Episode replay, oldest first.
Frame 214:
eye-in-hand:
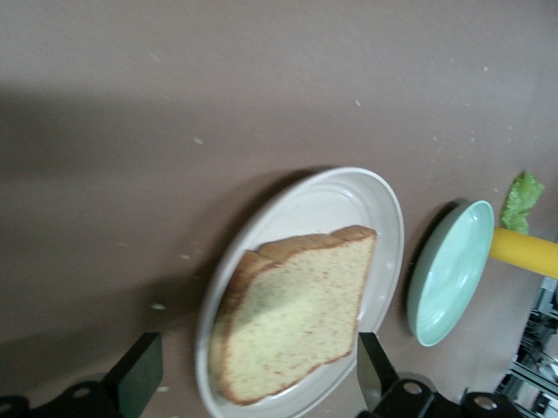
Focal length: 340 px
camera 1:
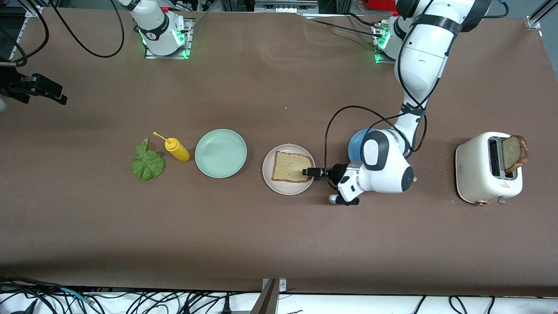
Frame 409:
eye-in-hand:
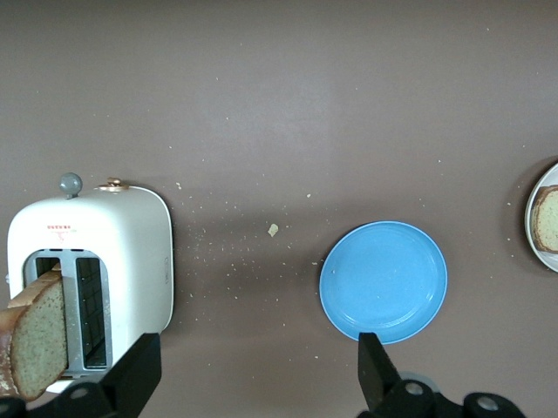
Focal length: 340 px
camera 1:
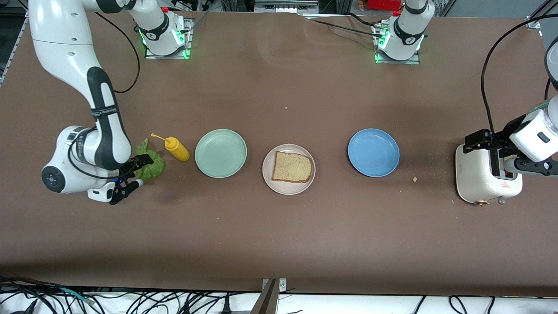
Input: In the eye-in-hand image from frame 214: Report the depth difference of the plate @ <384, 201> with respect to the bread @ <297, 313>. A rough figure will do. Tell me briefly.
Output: The plate @ <384, 201> sits deeper in the scene than the bread @ <297, 313>, by 5cm.
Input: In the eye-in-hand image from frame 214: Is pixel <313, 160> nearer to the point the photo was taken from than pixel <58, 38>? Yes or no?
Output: no
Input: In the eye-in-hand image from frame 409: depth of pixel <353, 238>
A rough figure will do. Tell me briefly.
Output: Pixel <353, 238> appears at a camera distance of 52cm.
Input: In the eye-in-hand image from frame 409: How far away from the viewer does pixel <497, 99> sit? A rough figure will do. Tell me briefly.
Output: Pixel <497, 99> has a depth from the camera of 50cm.
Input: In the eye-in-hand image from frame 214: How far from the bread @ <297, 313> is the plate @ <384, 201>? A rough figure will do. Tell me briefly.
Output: The estimated distance from the bread @ <297, 313> to the plate @ <384, 201> is 12cm.
